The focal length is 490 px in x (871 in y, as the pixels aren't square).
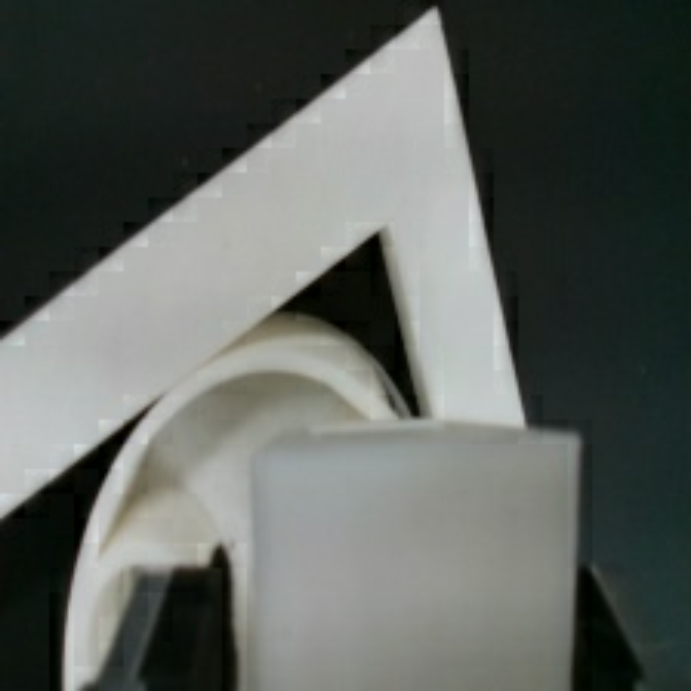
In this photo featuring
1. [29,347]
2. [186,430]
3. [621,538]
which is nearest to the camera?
[29,347]

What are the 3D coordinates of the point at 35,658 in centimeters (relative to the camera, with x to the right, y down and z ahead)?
(-9.3, 5.3, 14.4)

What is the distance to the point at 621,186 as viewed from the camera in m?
0.142

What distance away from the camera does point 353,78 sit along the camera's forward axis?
0.351 feet

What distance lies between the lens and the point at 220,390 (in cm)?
12.9

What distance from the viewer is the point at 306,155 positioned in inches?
4.23

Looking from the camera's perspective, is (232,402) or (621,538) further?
(621,538)

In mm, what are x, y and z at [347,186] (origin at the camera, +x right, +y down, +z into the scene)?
(-1, -19, 109)

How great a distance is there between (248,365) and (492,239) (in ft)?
0.241

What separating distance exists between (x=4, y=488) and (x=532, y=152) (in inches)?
5.56

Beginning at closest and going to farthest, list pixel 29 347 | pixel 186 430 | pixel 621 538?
1. pixel 29 347
2. pixel 186 430
3. pixel 621 538

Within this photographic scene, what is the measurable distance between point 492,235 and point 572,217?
24 millimetres

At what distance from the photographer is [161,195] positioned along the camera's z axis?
0.133 meters

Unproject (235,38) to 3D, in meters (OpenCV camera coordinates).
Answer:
(-0.031, -0.045, 0.130)

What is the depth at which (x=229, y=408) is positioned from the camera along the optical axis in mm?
131

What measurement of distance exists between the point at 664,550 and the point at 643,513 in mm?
11

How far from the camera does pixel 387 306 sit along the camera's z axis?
0.459 feet

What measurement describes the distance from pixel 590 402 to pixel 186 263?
118mm

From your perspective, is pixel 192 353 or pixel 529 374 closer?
pixel 192 353

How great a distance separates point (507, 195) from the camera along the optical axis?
0.140 m

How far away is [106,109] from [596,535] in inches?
6.26

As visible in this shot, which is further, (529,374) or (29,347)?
(529,374)

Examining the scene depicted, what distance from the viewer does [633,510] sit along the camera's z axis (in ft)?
0.501
